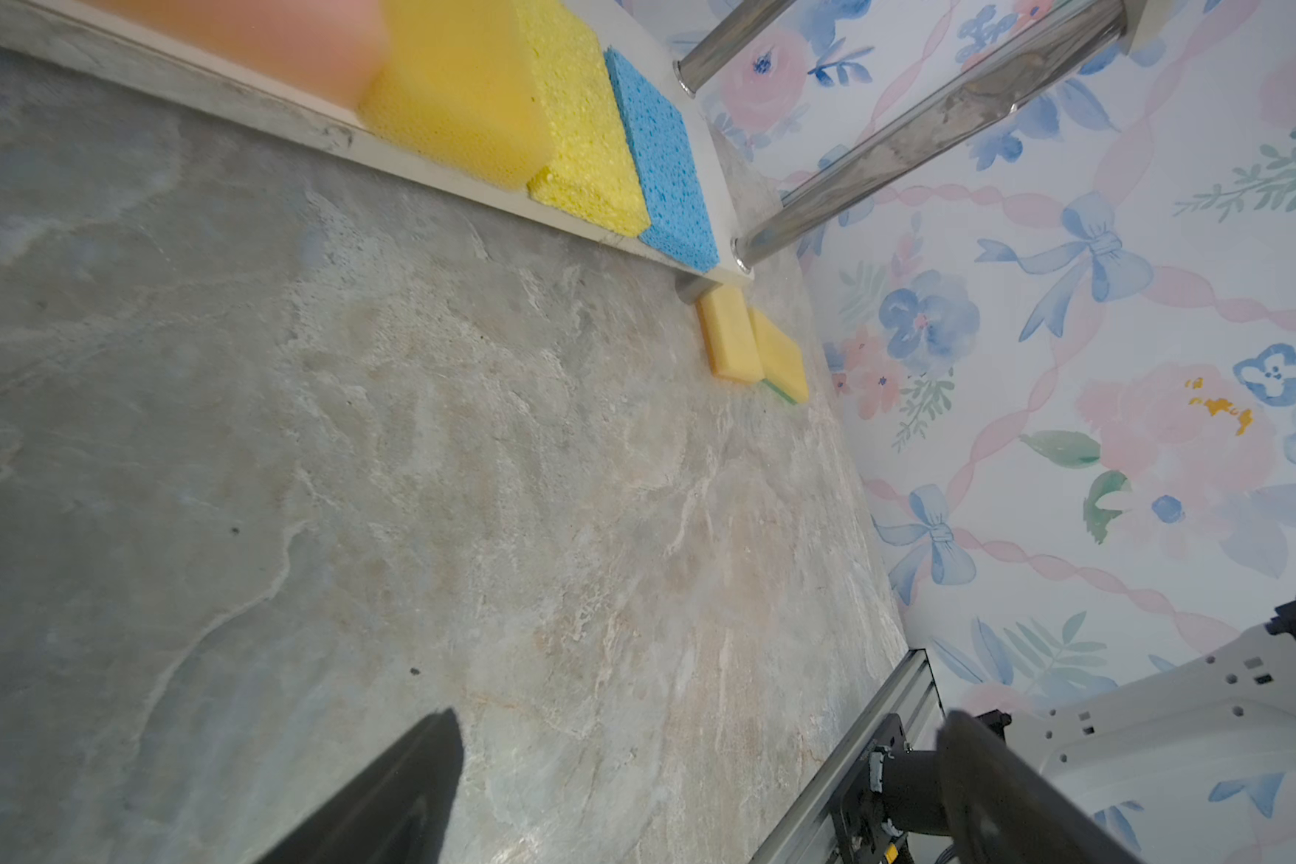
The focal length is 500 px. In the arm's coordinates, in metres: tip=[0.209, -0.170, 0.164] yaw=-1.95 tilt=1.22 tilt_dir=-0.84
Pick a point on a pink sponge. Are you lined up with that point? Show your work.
Pink sponge: pixel (317, 44)
Where the gripper would land, going straight down: (355, 756)
Offset right in the picture ≈ -0.099 m
Offset up in the picture ≈ 0.175 m
Picture right, in the arm's axes = (cos(yaw), sin(yaw)) = (cos(-1.95), sin(-1.95)) = (-0.370, -0.929)
Picture up, in the arm's axes = (-sin(yaw), cos(yaw)) = (0.929, -0.370)
Move = offset right × picture right + offset up × picture up = -0.099 × (-0.370, -0.929) + 0.175 × (0.929, -0.370) = (0.199, 0.027) m
Goal = tip + move = (0.209, -0.170) + (0.199, 0.027) = (0.408, -0.143) m
Length of the move = √(0.199² + 0.027²) = 0.201 m
Lined up (within 0.02 m)? 0.201 ≥ 0.02, so no
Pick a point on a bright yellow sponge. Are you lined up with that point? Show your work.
Bright yellow sponge: pixel (450, 102)
Where the gripper would land, going straight down: (355, 756)
Offset right in the picture ≈ -0.064 m (measured parallel to the ground, though from here the point appears right of the landing spot)
Offset up in the picture ≈ 0.193 m
Picture right, in the arm's axes = (cos(yaw), sin(yaw)) = (cos(-1.95), sin(-1.95)) = (-0.370, -0.929)
Picture up, in the arm's axes = (-sin(yaw), cos(yaw)) = (0.929, -0.370)
Move = offset right × picture right + offset up × picture up = -0.064 × (-0.370, -0.929) + 0.193 × (0.929, -0.370) = (0.203, -0.012) m
Goal = tip + move = (0.209, -0.170) + (0.203, -0.012) = (0.412, -0.182) m
Length of the move = √(0.203² + (-0.012)²) = 0.203 m
Lined up (within 0.02 m)? 0.203 ≥ 0.02, so no
